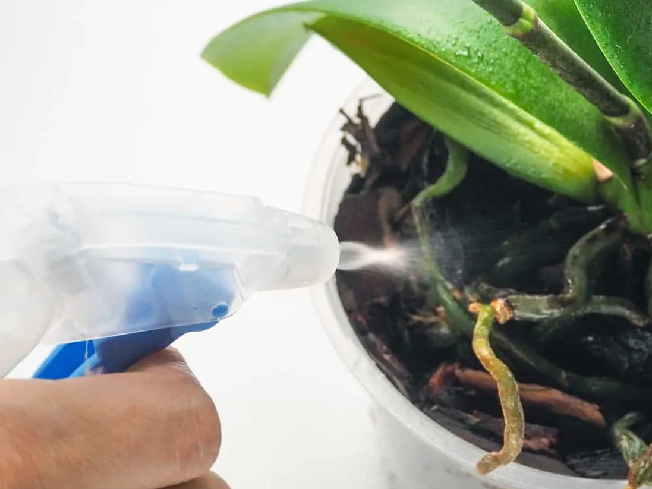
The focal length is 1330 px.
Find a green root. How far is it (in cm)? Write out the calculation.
Pixel: (459, 310)
Endpoints: (418, 196), (591, 397)
Size in pixels = √((591 − 418)² + (397 − 196)²) = 265 px
Real size ≈ 5.8 cm
Distance = focal length × real size ÷ size in pixels = 1330 × 5.8 ÷ 265 = 29.1 cm
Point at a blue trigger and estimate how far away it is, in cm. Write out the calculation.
Pixel: (147, 312)
Endpoints: (35, 378), (233, 274)
Size in pixels = √((233 − 35)² + (378 − 274)²) = 224 px
Real size ≈ 4.0 cm
Distance = focal length × real size ÷ size in pixels = 1330 × 4.0 ÷ 224 = 23.8 cm
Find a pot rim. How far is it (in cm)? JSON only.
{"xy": [462, 450], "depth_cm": 28.2}
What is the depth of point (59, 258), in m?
0.221
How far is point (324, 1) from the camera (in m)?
0.269
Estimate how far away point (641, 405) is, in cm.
28.9
